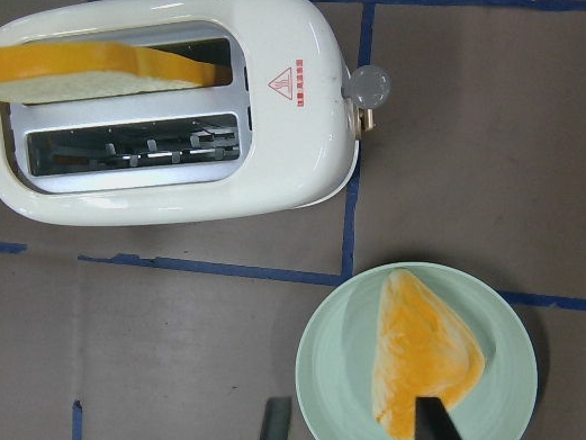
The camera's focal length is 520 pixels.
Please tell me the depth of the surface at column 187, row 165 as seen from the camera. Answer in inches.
~12.1 inches
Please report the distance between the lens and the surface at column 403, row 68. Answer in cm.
~43.0 centimeters
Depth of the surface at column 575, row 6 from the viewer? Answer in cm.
~40.5 centimeters
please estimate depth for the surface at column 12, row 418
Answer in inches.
~20.3 inches
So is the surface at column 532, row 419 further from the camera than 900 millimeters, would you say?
no
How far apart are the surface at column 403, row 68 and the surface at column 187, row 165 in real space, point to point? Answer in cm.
~21.8 centimeters
